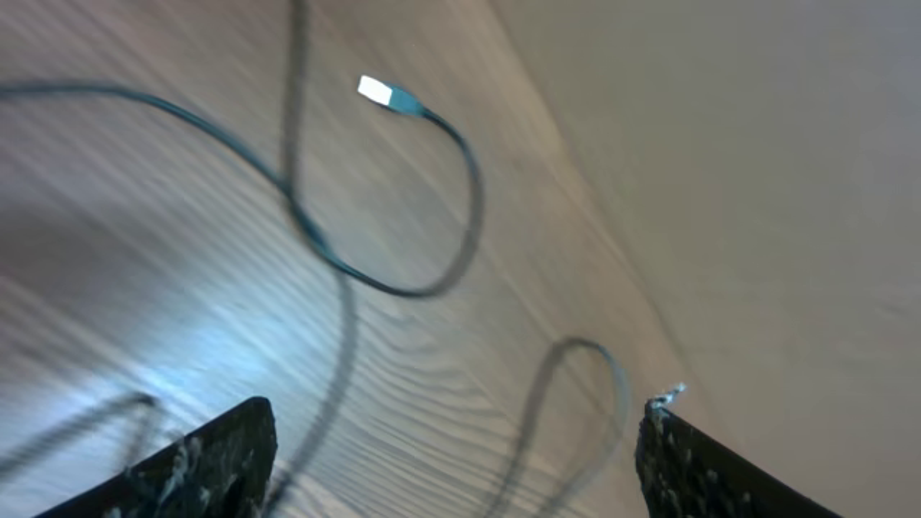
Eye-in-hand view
gripper-frame offset to the plug: left: 54 millimeters, then up: 33 millimeters, then forward: 275 millimeters
